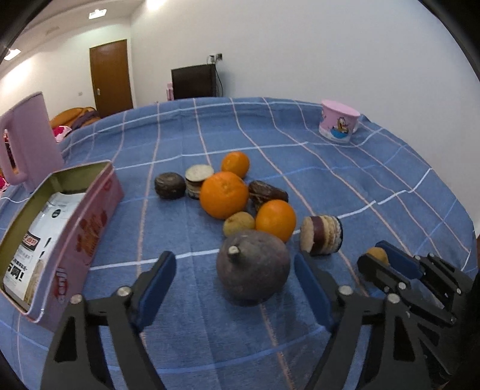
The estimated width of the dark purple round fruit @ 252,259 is 1.8 inches.
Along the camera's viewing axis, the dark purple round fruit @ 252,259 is 3.9 inches out.
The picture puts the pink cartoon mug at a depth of 12.8 inches.
